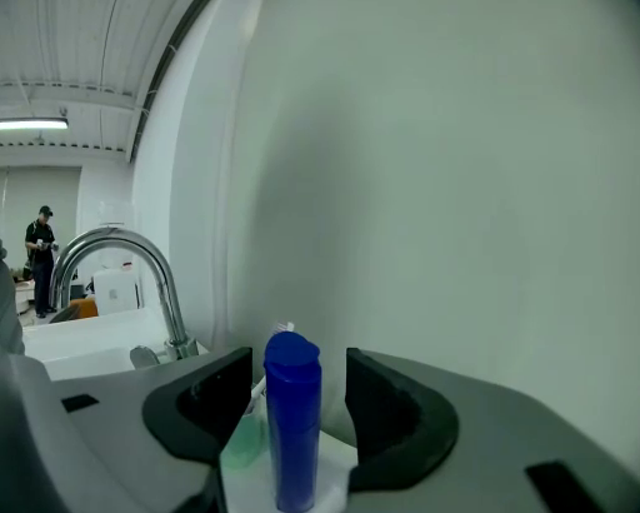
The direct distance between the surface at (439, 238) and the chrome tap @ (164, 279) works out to 34.5 cm.
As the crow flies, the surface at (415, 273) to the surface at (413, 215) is 7.6 cm.
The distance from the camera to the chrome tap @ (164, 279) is 18.5 cm.
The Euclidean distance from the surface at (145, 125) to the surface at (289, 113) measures 254.2 cm.
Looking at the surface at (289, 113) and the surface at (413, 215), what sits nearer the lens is the surface at (413, 215).
